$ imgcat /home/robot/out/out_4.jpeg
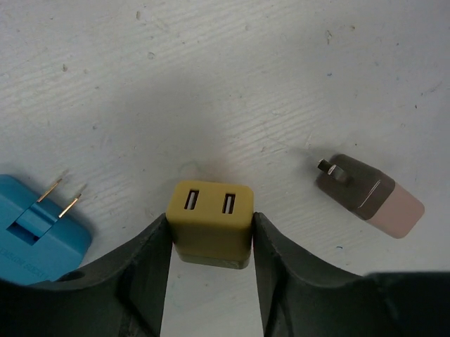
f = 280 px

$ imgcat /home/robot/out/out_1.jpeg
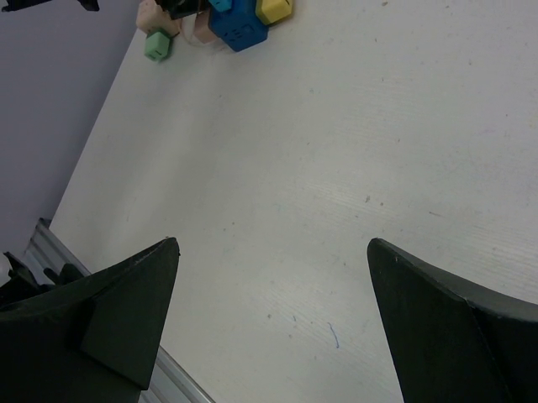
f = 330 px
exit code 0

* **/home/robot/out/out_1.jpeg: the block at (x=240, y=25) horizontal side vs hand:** Left
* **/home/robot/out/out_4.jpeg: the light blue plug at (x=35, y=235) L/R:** Left
